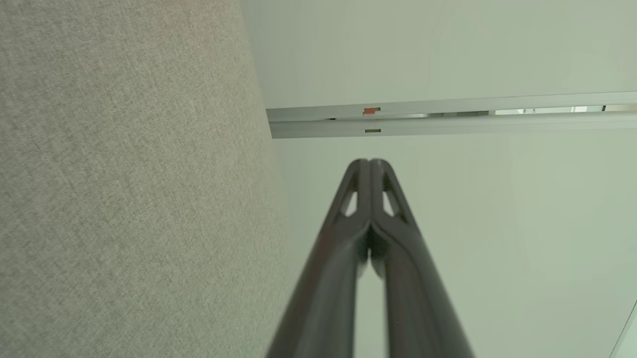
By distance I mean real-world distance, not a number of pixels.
**Question:** Say how far the spot at pixel column 88, row 170 is from the spot at pixel column 98, row 216.
**Answer:** approximately 2.4 centimetres

**Question:** Camera-wise, the spot at pixel column 508, row 185 or the spot at pixel column 98, row 216, which is closer?
**Answer:** the spot at pixel column 98, row 216

**Question:** does the camera sit more than 8.5 centimetres from the spot at pixel column 112, row 249
**Answer:** yes

**Question:** Give me the difference in range between the spot at pixel column 586, row 71 and the spot at pixel column 88, row 170, the first being farther.
**Answer:** approximately 44.2 centimetres

**Question:** Depth to the spot at pixel column 73, row 94, please.
**Answer:** approximately 17.7 centimetres

**Question:** Camera-to-spot at pixel column 375, row 145 range?
**Answer:** approximately 79.4 centimetres

**Question:** Please give distance of the spot at pixel column 375, row 145 from the spot at pixel column 112, row 249.
**Answer:** approximately 64.8 centimetres

